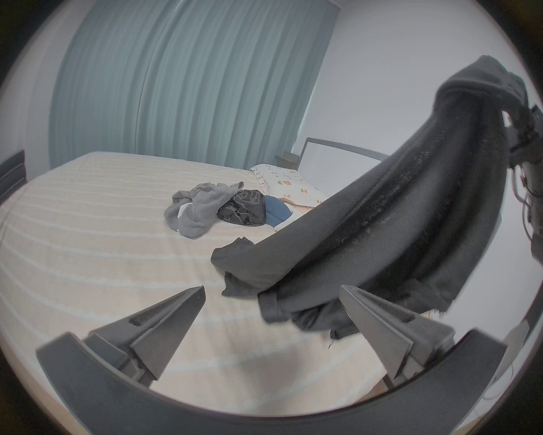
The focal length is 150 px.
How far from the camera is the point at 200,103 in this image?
3.600 feet

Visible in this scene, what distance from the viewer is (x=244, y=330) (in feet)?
0.722

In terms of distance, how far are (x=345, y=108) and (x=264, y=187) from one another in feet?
2.919

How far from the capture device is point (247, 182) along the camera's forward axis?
95.7cm

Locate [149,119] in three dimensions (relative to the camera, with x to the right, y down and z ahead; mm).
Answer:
(-1181, -956, 999)

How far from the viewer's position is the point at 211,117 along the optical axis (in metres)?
1.200

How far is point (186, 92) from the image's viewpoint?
0.997 metres

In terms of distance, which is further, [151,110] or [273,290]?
[151,110]

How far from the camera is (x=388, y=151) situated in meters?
0.597

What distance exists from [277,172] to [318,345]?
100.5 centimetres

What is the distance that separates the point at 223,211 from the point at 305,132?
1348 mm

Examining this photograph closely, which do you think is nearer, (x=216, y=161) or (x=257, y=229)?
(x=257, y=229)

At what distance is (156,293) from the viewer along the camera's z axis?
0.216 meters

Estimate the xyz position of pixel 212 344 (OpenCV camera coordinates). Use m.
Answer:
(-0.094, 0.206, 0.182)

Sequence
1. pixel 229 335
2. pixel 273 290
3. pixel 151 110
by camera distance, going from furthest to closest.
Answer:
pixel 151 110 > pixel 273 290 > pixel 229 335

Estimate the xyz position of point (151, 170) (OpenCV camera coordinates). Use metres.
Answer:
(-0.702, -0.278, 0.696)

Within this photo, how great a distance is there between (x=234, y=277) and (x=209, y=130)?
1483mm

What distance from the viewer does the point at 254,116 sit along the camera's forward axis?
4.320ft

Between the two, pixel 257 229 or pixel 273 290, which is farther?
pixel 257 229

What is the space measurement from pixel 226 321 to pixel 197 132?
157.6cm

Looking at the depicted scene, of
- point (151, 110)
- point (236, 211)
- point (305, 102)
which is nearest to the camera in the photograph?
point (236, 211)

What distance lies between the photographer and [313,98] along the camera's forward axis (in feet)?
4.173

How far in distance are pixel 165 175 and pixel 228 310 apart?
0.778 meters
